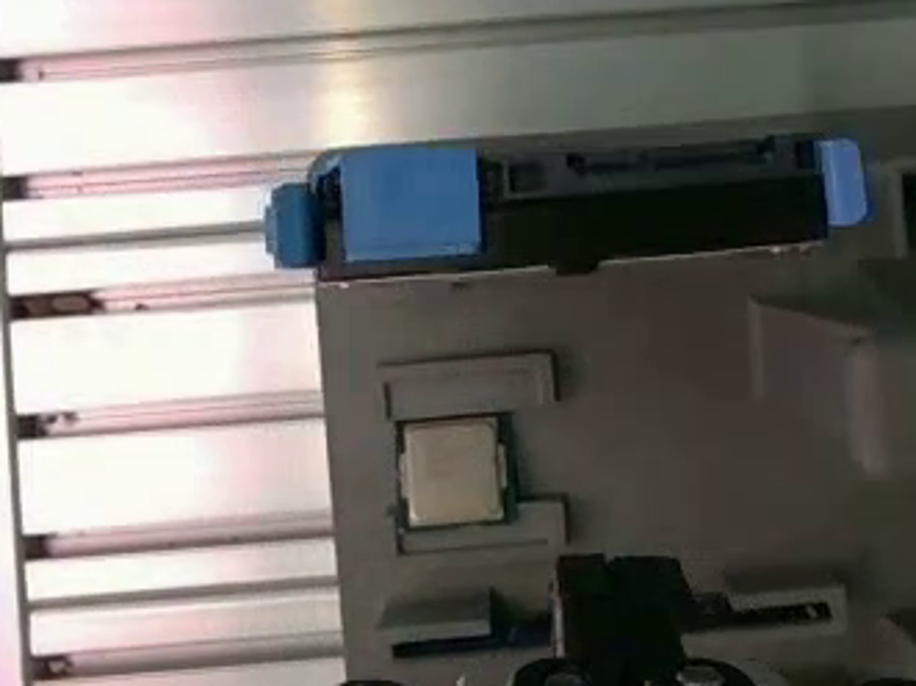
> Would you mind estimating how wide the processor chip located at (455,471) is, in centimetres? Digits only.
3.4
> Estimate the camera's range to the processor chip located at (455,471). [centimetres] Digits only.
34.9
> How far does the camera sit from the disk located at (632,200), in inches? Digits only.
8.5
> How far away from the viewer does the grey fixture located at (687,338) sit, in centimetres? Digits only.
36.3
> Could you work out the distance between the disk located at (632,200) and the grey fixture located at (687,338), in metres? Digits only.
0.157
